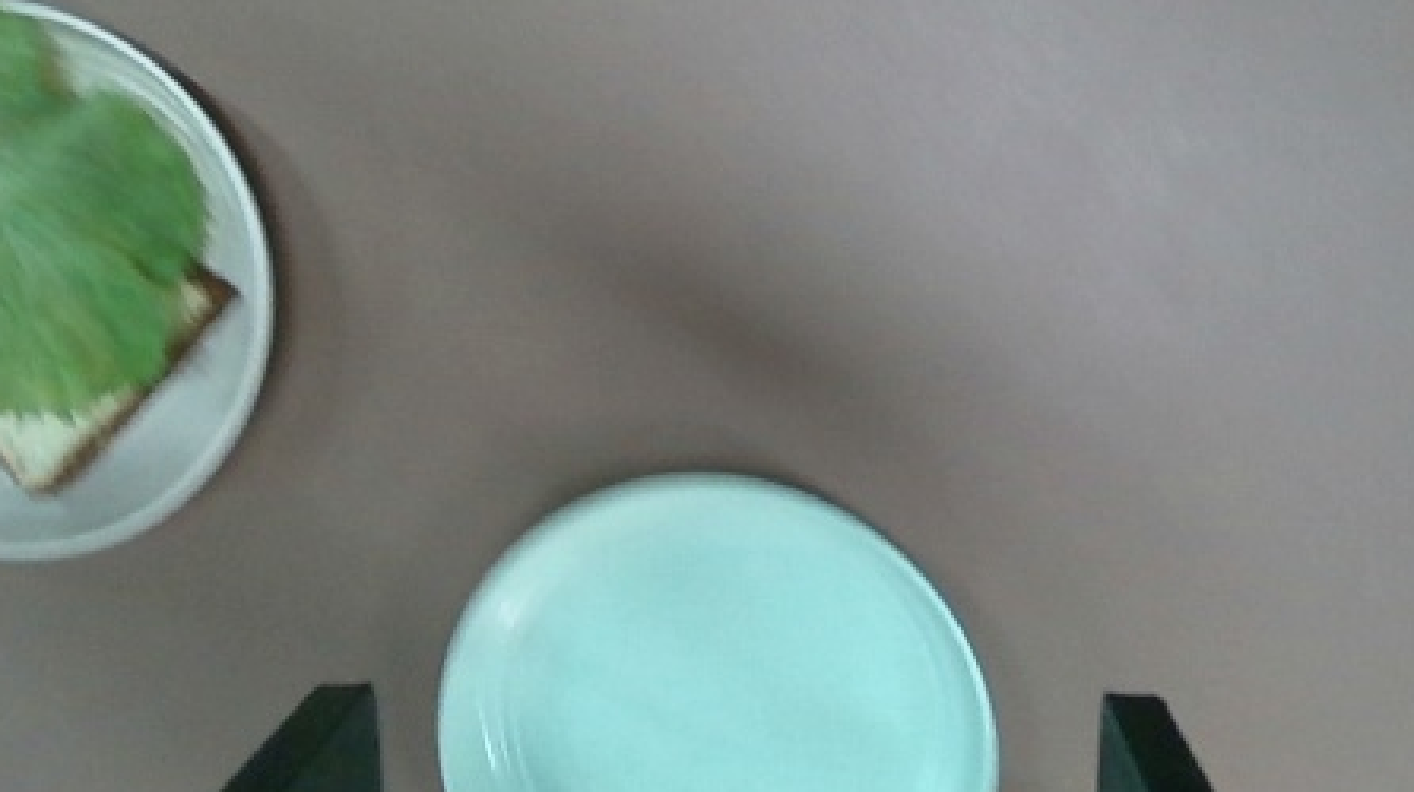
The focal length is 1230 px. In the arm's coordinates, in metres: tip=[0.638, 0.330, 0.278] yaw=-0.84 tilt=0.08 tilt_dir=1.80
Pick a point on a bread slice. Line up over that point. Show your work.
Bread slice: at (45, 448)
Spot straight below the gripper: (848, 380)
Gap right in the image ≈ -0.298 m
Gap up in the image ≈ -0.023 m
Image right, in the arm's axes = (cos(yaw), sin(yaw)) = (cos(-0.84), sin(-0.84)) = (0.667, -0.745)
Image up, in the arm's axes = (-sin(yaw), cos(yaw)) = (0.745, 0.667)
Move = gap right × image right + gap up × image up = -0.298 × (0.667, -0.745) + (-0.023) × (0.745, 0.667) = (-0.216, 0.207) m
Goal = tip + move = (0.638, 0.330) + (-0.216, 0.207) = (0.422, 0.537) m
Length of the move = √((-0.216)² + 0.207²) = 0.299 m
Lined up before the move (within 0.02 m)? 0.299 ≥ 0.02, so no
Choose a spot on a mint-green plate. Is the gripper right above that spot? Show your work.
Mint-green plate: at (714, 717)
Spot straight below the gripper: (848, 380)
Gap right in the image ≈ -0.051 m
Gap up in the image ≈ -0.125 m
Image right, in the arm's axes = (cos(yaw), sin(yaw)) = (cos(-0.84), sin(-0.84)) = (0.667, -0.745)
Image up, in the arm's axes = (-sin(yaw), cos(yaw)) = (0.745, 0.667)
Move = gap right × image right + gap up × image up = -0.051 × (0.667, -0.745) + (-0.125) × (0.745, 0.667) = (-0.127, -0.045) m
Goal = tip + move = (0.638, 0.330) + (-0.127, -0.045) = (0.511, 0.285) m
Length of the move = √((-0.127)² + (-0.045)²) = 0.135 m
Lined up (within 0.02 m)? 0.135 ≥ 0.02, so no
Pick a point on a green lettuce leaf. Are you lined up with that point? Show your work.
Green lettuce leaf: at (39, 255)
Spot straight below the gripper: (848, 380)
Gap right in the image ≈ -0.285 m
Gap up in the image ≈ 0.050 m
Image right, in the arm's axes = (cos(yaw), sin(yaw)) = (cos(-0.84), sin(-0.84)) = (0.667, -0.745)
Image up, in the arm's axes = (-sin(yaw), cos(yaw)) = (0.745, 0.667)
Move = gap right × image right + gap up × image up = -0.285 × (0.667, -0.745) + 0.050 × (0.745, 0.667) = (-0.153, 0.246) m
Goal = tip + move = (0.638, 0.330) + (-0.153, 0.246) = (0.485, 0.576) m
Length of the move = √((-0.153)² + 0.246²) = 0.290 m
Lined up (within 0.02 m)? 0.290 ≥ 0.02, so no
